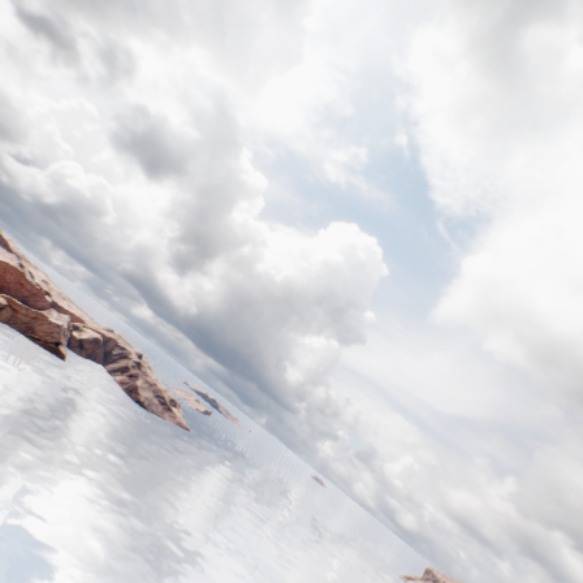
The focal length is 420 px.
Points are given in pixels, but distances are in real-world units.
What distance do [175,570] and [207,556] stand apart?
38.8ft

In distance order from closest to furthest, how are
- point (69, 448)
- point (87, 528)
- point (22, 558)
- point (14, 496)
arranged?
point (22, 558), point (14, 496), point (87, 528), point (69, 448)

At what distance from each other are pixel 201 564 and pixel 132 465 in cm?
2557

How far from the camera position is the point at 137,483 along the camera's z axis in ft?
231

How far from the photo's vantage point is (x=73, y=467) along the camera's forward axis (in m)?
59.7

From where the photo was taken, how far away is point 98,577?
41028 millimetres

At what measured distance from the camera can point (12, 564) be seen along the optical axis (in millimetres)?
35110

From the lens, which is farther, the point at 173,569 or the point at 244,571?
the point at 244,571

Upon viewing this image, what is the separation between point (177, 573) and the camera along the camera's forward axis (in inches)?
2052

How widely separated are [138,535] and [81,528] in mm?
9943

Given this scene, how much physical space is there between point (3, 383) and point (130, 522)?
1355 inches

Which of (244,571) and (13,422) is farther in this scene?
(244,571)

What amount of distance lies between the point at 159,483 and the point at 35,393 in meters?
28.3

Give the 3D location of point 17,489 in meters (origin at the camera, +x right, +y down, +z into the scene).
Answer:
(-30.37, 22.25, 45.58)

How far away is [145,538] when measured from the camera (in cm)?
5490

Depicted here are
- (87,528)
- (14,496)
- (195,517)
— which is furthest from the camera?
(195,517)

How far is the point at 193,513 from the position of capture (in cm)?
7567

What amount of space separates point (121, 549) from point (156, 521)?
14.3 meters

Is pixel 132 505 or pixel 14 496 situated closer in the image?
pixel 14 496

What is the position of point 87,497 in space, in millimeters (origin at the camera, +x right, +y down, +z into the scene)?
(-27152, 27787, 54500)

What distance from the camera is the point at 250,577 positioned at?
218 ft

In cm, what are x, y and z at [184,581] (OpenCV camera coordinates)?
(-1379, 3739, 5144)

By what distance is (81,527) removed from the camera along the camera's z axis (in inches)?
1856
